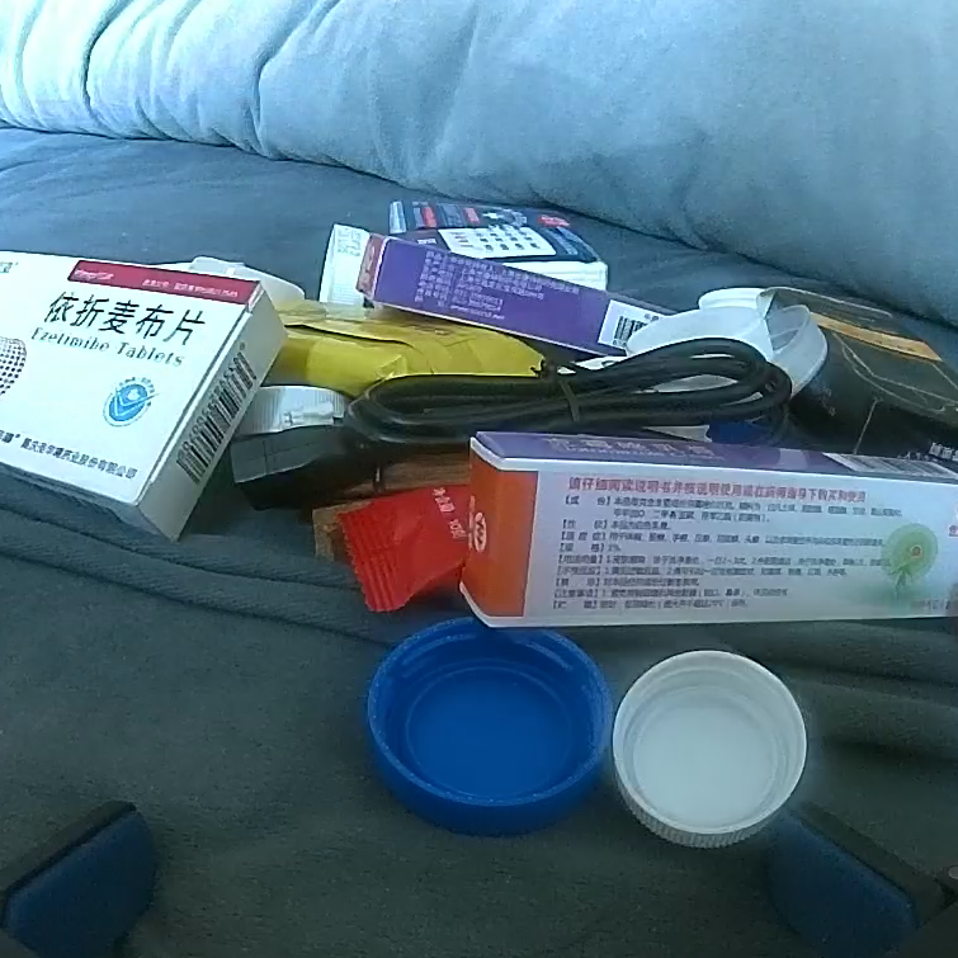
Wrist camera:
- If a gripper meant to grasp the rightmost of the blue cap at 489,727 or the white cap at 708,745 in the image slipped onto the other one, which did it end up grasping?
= the blue cap
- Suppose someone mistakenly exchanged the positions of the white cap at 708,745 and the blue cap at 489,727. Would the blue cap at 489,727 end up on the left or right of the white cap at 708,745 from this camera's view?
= right
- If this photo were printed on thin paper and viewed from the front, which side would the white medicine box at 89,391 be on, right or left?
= left
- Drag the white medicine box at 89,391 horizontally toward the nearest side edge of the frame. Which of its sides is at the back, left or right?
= right
